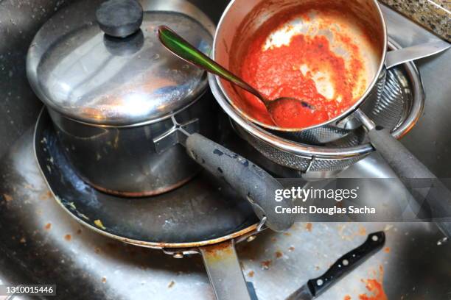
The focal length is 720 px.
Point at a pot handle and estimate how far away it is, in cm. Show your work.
Location: (242, 179)
Edge pixels: (190, 135), (293, 222)
Size in pixels = √((293 - 190)² + (222 - 135)²) = 135 px
Real size ≈ 12.4 cm
Depth = focal length · real size / size in pixels = 720 · 12.4 / 135 = 66.1 cm
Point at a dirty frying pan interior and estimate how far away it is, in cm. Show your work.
Location: (145, 215)
Edge pixels: (43, 175), (253, 228)
Size in pixels = √((253 - 43)² + (228 - 175)²) = 217 px
Real size ≈ 23.3 cm
Depth = focal length · real size / size in pixels = 720 · 23.3 / 217 = 77.3 cm
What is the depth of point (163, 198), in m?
0.788
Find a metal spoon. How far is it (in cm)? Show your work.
Location: (224, 73)
Edge pixels: (158, 34), (314, 108)
Size in pixels = √((314 - 158)² + (108 - 34)²) = 173 px
Real size ≈ 16.1 cm
Depth = focal length · real size / size in pixels = 720 · 16.1 / 173 = 67.0 cm
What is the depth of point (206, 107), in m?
0.736
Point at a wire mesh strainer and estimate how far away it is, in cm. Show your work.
Location: (349, 147)
Edge pixels: (256, 148), (423, 103)
Size in pixels = √((423 - 256)² + (148 - 103)²) = 173 px
Real size ≈ 17.2 cm
Depth = focal length · real size / size in pixels = 720 · 17.2 / 173 = 71.6 cm
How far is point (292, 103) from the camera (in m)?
0.718
